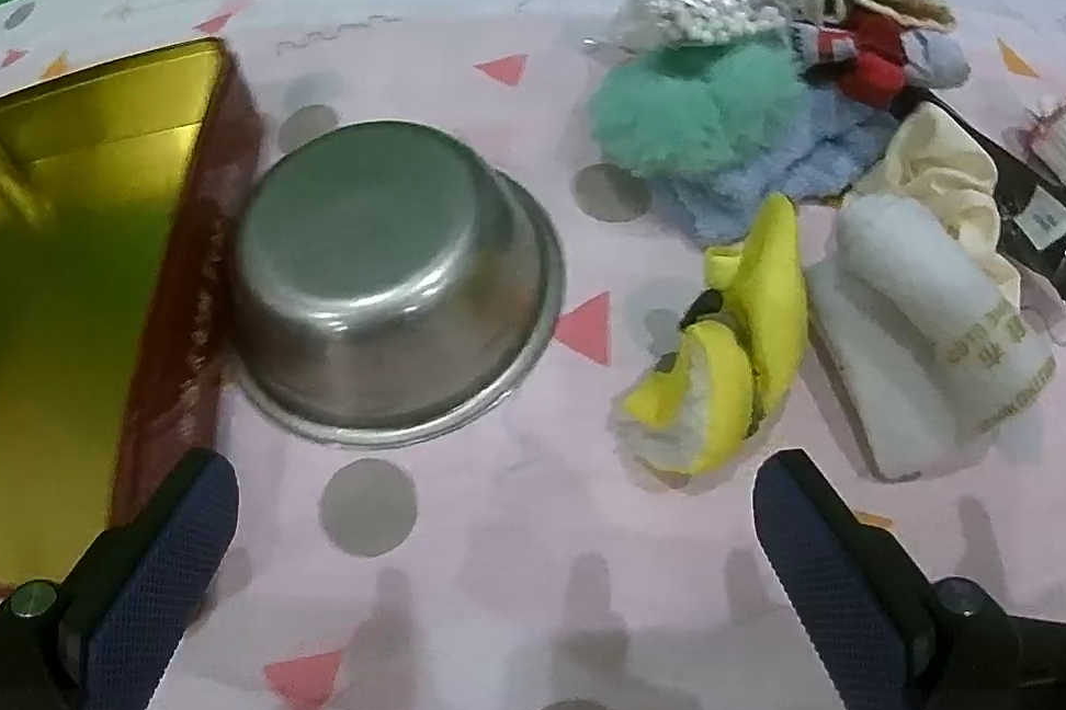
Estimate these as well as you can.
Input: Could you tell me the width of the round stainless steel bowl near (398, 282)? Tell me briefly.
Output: About 0.113 m across.
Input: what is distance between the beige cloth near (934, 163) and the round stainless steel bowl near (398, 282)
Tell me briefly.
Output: Straight line: 0.193 m.
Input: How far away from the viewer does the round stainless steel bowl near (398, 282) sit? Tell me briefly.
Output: That's 0.198 m.
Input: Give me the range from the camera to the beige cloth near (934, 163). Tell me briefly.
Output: Approximately 0.207 m.
